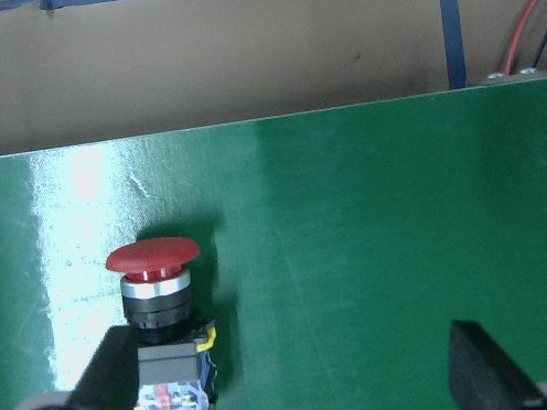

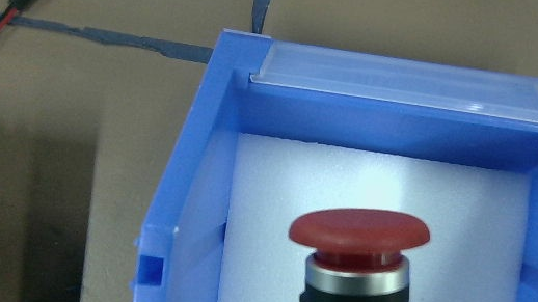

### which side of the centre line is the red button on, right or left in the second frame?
Right

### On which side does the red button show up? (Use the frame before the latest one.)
Left

